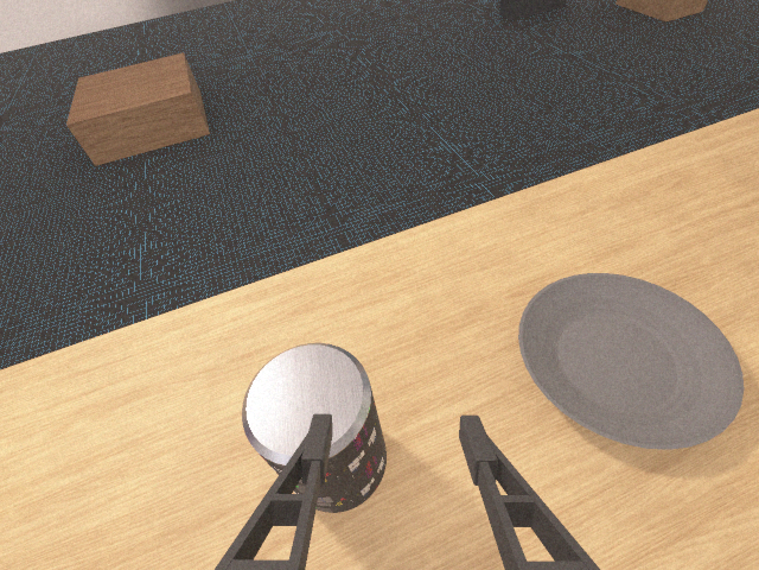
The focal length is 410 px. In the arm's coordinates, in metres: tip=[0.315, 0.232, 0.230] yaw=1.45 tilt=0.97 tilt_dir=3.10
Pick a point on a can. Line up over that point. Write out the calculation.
Can: pixel (311, 392)
Spot straight below the gripper: (409, 504)
Gap right in the image ≈ -0.049 m
Gap up in the image ≈ 0.032 m
Image right, in the arm's axes = (cos(yaw), sin(yaw)) = (cos(1.45), sin(1.45)) = (0.121, 0.993)
Image up, in the arm's axes = (-sin(yaw), cos(yaw)) = (-0.993, 0.121)
Move = gap right * image right + gap up * image up = -0.049 * (0.121, 0.993) + 0.032 * (-0.993, 0.121) = (-0.038, -0.045) m
Goal = tip + move = (0.315, 0.232) + (-0.038, -0.045) = (0.277, 0.187) m
Length of the move = sqrt((-0.038)^2 + (-0.045)^2) = 0.059 m
Lined up before the move (within 0.02 m)? 0.059 >= 0.02, so no
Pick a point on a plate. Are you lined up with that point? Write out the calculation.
Plate: pixel (631, 361)
Spot straight below the gripper: (409, 504)
Gap right in the image ≈ 0.185 m
Gap up in the image ≈ 0.101 m
Image right, in the arm's axes = (cos(yaw), sin(yaw)) = (cos(1.45), sin(1.45)) = (0.121, 0.993)
Image up, in the arm's axes = (-sin(yaw), cos(yaw)) = (-0.993, 0.121)
Move = gap right * image right + gap up * image up = 0.185 * (0.121, 0.993) + 0.101 * (-0.993, 0.121) = (-0.078, 0.196) m
Goal = tip + move = (0.315, 0.232) + (-0.078, 0.196) = (0.237, 0.428) m
Length of the move = sqrt((-0.078)^2 + 0.196^2) = 0.211 m
Lined up (within 0.02 m)? 0.211 >= 0.02, so no
